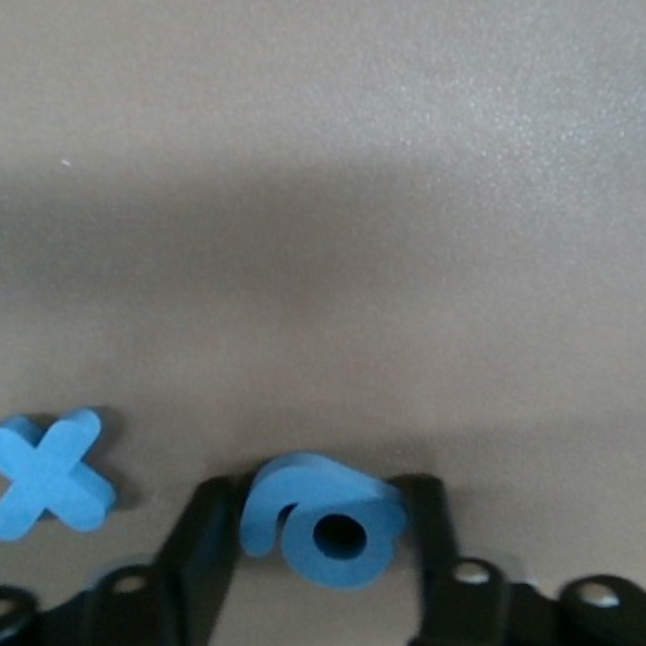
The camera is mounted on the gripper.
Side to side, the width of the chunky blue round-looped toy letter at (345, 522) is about 0.03 metres.
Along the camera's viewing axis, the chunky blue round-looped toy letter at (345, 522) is 0.15 metres out.
